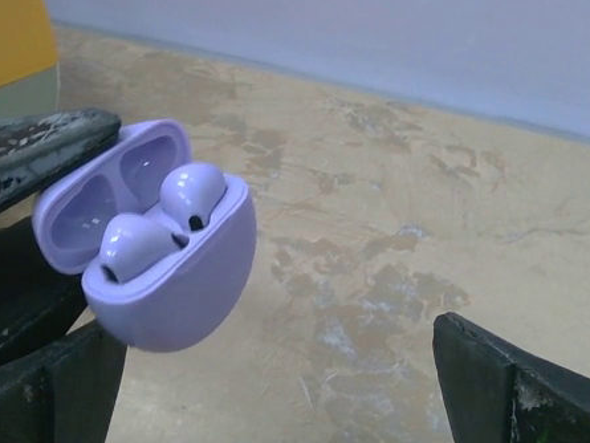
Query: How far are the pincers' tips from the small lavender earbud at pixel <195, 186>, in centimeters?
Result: roughly 5.0 centimeters
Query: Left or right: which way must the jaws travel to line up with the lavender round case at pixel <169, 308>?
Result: left
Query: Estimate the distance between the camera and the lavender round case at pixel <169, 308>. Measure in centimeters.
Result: roughly 11.3 centimeters
